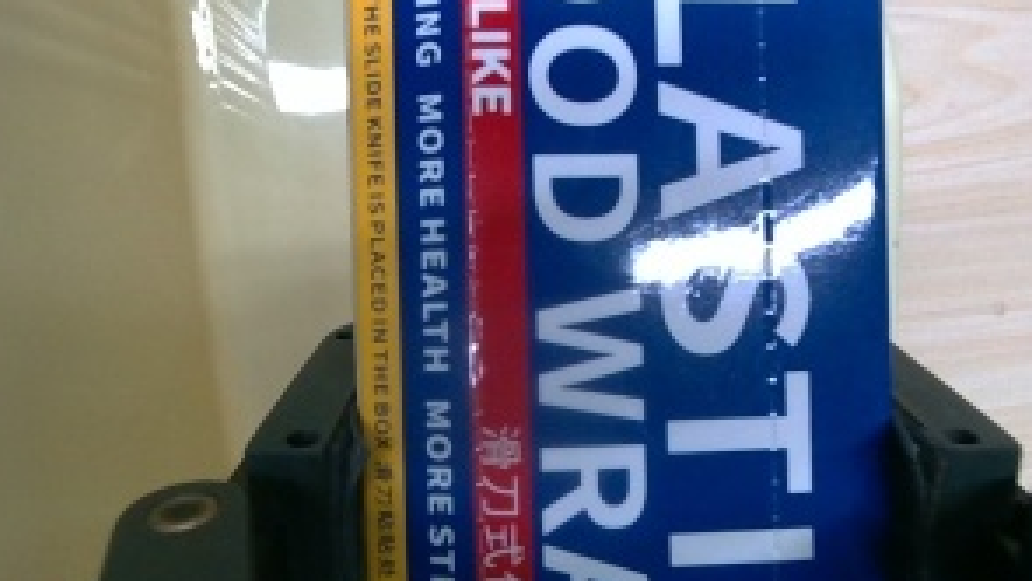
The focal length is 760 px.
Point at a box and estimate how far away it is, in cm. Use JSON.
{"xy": [620, 155], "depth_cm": 7.8}
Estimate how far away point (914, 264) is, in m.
0.294
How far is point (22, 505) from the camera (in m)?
0.138
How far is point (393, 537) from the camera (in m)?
0.079
